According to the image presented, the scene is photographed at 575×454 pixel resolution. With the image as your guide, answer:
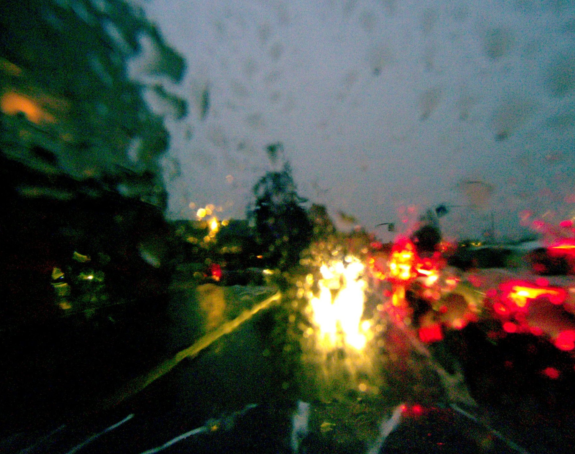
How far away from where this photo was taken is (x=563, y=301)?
3309 millimetres

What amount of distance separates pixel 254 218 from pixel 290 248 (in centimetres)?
536

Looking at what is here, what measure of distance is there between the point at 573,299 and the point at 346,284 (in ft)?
40.4

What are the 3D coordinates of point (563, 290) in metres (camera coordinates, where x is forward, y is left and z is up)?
(3.31, -3.40, -0.77)

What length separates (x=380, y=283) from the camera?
1431 cm

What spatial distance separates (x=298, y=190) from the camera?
3480 centimetres

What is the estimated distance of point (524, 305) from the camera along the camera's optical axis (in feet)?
11.7

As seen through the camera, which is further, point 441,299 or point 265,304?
point 265,304

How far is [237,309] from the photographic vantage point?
8563 mm

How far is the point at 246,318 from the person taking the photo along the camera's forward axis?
7.31m

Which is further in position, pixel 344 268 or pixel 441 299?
pixel 344 268

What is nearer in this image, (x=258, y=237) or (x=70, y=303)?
(x=70, y=303)

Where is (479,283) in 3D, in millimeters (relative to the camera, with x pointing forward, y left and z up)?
(4626, -3220, -934)

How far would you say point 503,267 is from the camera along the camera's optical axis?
13.0ft

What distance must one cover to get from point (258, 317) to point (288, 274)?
20.1 metres

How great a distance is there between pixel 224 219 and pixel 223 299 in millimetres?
52142

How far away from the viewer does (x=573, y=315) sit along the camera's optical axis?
10.7 ft

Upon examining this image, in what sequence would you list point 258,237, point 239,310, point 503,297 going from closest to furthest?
point 503,297
point 239,310
point 258,237

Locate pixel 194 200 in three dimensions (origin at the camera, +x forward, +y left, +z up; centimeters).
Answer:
(1806, 551, 151)

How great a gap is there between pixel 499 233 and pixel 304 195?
65.7ft

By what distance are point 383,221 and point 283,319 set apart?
35.9m

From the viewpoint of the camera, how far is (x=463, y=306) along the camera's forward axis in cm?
513

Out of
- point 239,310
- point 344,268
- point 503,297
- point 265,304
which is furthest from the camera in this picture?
point 344,268
